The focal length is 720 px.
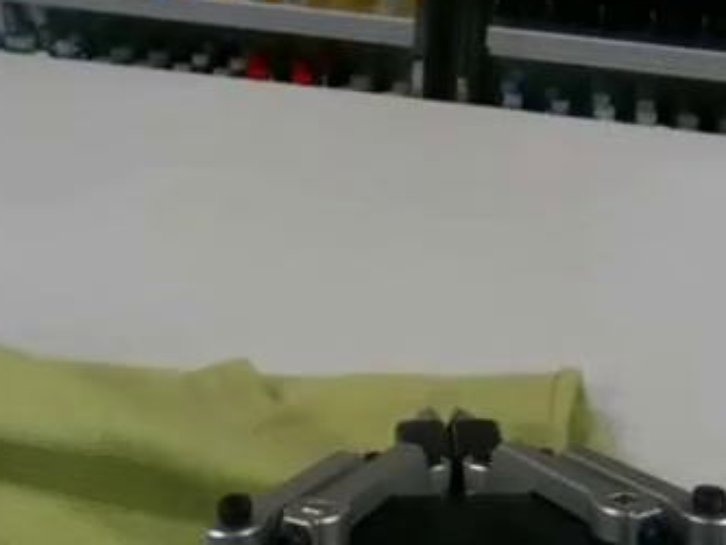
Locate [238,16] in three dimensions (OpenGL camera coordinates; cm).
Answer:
(-18.2, 38.0, -107.8)

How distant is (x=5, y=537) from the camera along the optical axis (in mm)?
244

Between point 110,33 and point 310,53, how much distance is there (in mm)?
390

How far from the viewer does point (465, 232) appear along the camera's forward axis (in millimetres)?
406

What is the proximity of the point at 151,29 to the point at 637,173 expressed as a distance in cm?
112.4

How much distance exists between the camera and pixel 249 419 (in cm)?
28.3

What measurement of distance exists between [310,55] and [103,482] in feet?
3.575

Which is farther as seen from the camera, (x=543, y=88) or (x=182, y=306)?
(x=543, y=88)

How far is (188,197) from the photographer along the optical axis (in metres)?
0.434

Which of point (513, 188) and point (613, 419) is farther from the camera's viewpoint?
point (513, 188)

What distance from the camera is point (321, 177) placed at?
18.00 inches

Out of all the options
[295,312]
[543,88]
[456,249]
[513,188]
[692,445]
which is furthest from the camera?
[543,88]

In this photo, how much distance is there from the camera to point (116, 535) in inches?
9.73

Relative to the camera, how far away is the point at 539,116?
548 millimetres

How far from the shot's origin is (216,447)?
0.861 ft

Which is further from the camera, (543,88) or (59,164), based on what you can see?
(543,88)

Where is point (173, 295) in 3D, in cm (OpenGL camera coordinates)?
(-9.0, -1.1, -35.2)

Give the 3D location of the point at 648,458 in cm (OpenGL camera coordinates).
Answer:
(11.1, -7.2, -26.6)

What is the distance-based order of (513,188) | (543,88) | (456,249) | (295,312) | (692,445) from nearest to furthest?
(692,445)
(295,312)
(456,249)
(513,188)
(543,88)

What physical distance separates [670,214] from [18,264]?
368 mm

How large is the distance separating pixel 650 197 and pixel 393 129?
0.616 feet

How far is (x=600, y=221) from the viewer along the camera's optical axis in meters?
0.418

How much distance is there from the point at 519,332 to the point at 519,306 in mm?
22
